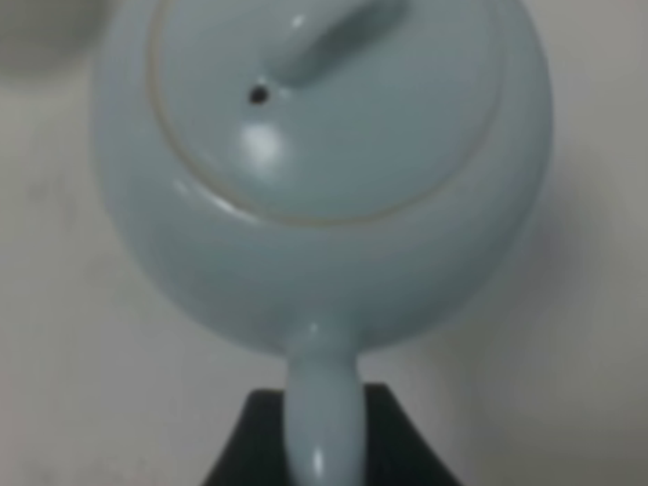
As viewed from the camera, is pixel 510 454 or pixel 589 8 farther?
pixel 589 8

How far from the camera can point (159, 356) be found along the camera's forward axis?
0.238 meters

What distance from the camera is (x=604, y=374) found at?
0.271 metres

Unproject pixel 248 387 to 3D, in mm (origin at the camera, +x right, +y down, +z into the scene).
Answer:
(-22, 41, 243)

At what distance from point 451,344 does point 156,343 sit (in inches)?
3.50

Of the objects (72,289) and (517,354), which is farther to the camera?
(517,354)

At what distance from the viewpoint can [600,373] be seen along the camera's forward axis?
0.889ft

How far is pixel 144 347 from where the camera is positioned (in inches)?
9.35

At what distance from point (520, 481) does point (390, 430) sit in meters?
0.175

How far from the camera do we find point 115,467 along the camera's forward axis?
0.756ft

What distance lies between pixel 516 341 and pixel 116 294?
12.2 centimetres

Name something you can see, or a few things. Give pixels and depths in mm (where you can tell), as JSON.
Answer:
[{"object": "handle", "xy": [325, 434], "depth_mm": 95}, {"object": "lidded teapot", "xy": [325, 115]}]

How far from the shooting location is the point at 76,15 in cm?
24.9

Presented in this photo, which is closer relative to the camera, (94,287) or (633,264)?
(94,287)

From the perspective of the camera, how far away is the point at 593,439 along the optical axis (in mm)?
267

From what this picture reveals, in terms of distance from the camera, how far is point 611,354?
27.3 cm

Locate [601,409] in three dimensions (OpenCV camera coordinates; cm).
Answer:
(8.6, 5.1, 26.9)

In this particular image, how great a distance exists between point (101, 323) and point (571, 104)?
168 millimetres
